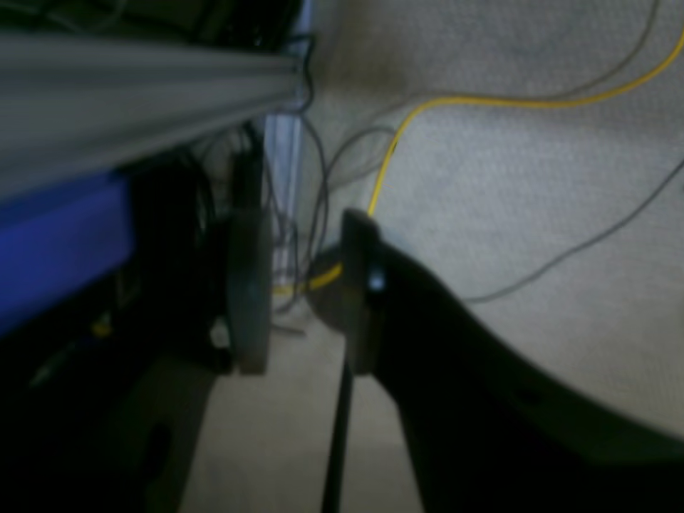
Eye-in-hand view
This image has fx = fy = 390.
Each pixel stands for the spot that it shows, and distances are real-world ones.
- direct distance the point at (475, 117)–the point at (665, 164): 82 mm
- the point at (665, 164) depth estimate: 178 mm
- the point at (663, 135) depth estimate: 173 mm
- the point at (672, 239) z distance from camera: 190 mm
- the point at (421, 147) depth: 185 mm
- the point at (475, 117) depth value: 177 mm
